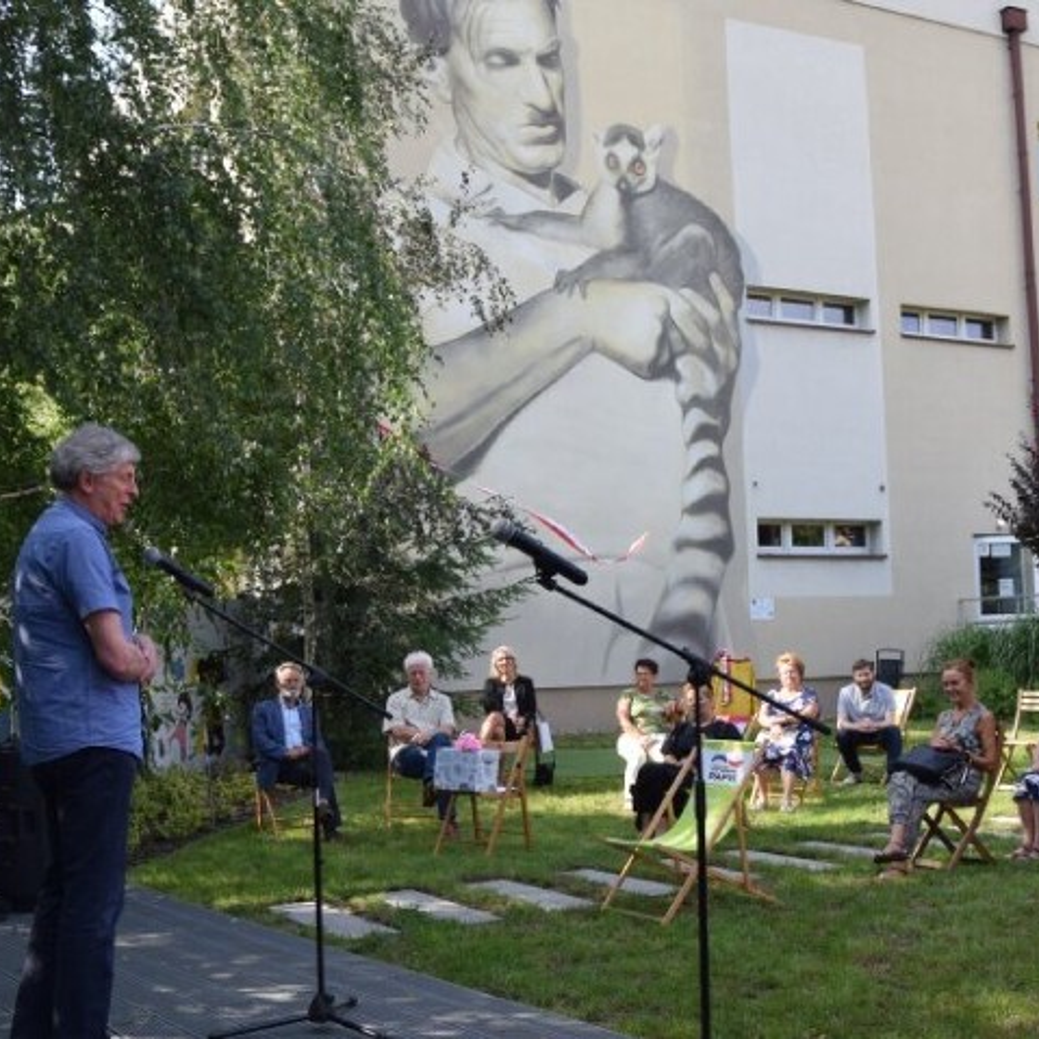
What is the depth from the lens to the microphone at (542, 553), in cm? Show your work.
Opposite edges: (494, 522), (584, 585)
Real size parallel to the image plane ≈ 32.1 cm
Apparent size = √((584 − 494)² + (585 − 522)²) = 110 px
Focal length ≈ 1580 px
Depth = focal length × real size / apparent size = 1580 × 32.1 / 110 = 461.1 cm
